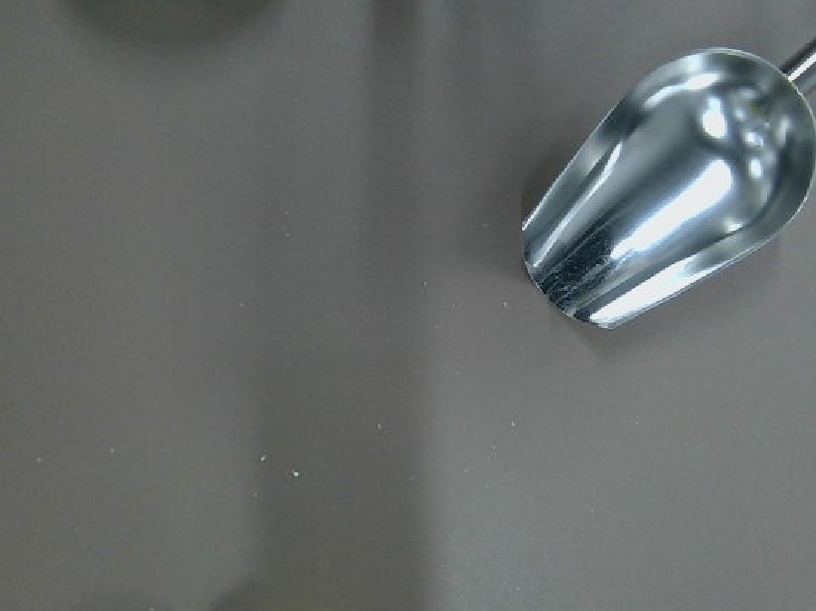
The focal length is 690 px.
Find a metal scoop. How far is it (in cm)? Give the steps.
Position in the image: (701, 165)
Edges: (678, 60), (808, 189)
Apparent size = √((808 - 678)² + (189 - 60)²) = 183 px
Physical size ≈ 8.7 cm
Depth = focal length × physical size / apparent size = 690 × 8.7 / 183 = 32.8 cm
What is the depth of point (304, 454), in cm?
36.8
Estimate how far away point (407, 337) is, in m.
0.367
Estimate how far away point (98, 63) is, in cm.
37.2
